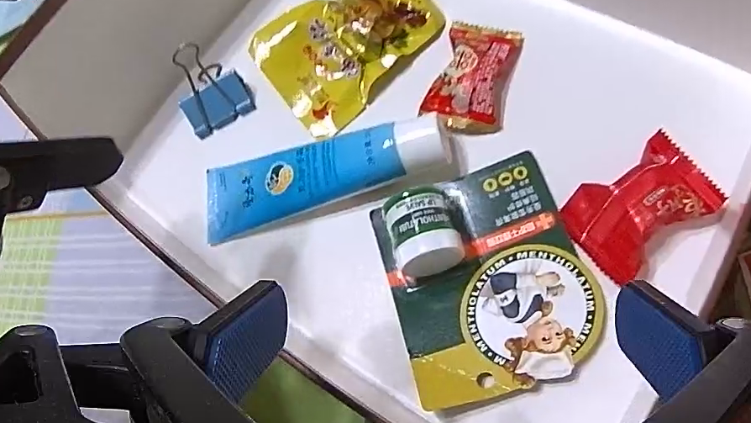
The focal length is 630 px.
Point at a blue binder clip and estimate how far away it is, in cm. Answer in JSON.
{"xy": [212, 100], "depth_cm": 36.3}
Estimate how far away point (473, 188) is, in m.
0.32
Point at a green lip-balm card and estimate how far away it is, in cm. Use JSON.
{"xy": [498, 281], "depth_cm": 29.2}
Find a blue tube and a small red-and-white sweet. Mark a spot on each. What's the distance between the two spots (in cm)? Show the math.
Blue tube: at (322, 180), depth ≈ 31.5 cm
Small red-and-white sweet: at (473, 79), depth ≈ 33.3 cm
Offset in the image plane ≈ 9.4 cm
Depth offset = 33.3 - 31.5 = 1.8 cm
Straight-line distance = √(offset in the image plane² + depth offset²) = √(9.4² + 1.8²) = 9.6 cm
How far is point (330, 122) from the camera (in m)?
0.35
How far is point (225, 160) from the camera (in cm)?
35.7
